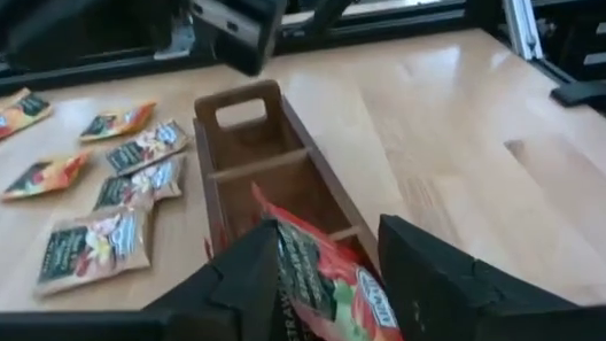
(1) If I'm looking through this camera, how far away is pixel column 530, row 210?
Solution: 25 cm or so.
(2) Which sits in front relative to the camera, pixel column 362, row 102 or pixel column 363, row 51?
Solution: Looks like pixel column 362, row 102.
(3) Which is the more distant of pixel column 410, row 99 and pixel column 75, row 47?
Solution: I think pixel column 410, row 99.
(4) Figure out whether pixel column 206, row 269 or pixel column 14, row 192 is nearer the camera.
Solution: Pixel column 206, row 269 is closer to the camera.
